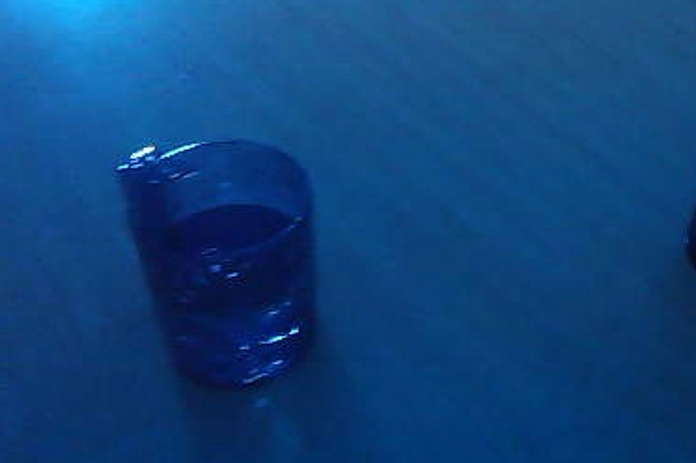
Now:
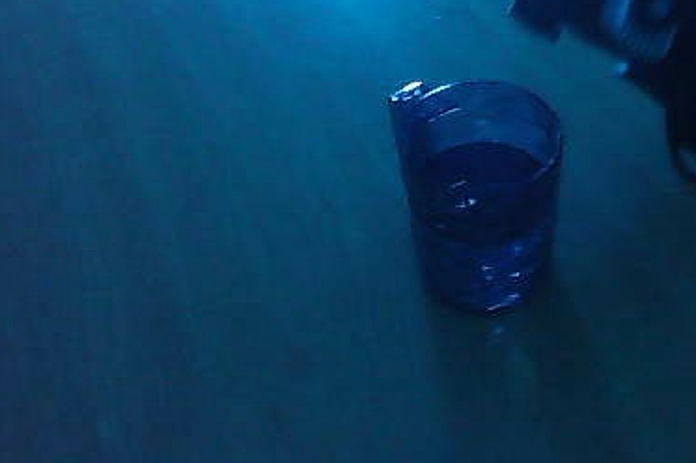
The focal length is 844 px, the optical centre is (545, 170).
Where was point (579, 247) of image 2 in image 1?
[346, 304]
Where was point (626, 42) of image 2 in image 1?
moved
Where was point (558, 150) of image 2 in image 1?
[305, 206]
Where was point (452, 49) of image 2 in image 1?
[202, 111]
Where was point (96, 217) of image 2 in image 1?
out of view
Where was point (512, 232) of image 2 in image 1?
[262, 296]
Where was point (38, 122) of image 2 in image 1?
out of view
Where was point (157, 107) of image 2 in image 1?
out of view
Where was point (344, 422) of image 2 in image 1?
out of view
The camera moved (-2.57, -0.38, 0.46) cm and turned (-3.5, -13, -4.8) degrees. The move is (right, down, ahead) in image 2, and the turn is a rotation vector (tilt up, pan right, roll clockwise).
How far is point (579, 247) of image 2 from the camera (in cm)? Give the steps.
In image 1: (346, 304)
Lens distortion: small
With the camera's turn undone = (346, 304) rotated by (3.5, 13, 4.8) degrees = (534, 240)
Parallax in x = 534 - 579 = -45 px
Pixels from centre = 534 - 545 = -11 px
Depth = (focal length * move right - pixels from centre * move ahead) / parallax = (844 * (-2.57) - (-11) * 0.46) / (-45) = (-2169.08 - (-5.06)) / (-45) = -2164.02 / (-45) = 48.1 cm
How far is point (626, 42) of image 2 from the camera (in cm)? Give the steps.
In image 1: it moved, so can't triangulate
Depth ~ 31.2 cm
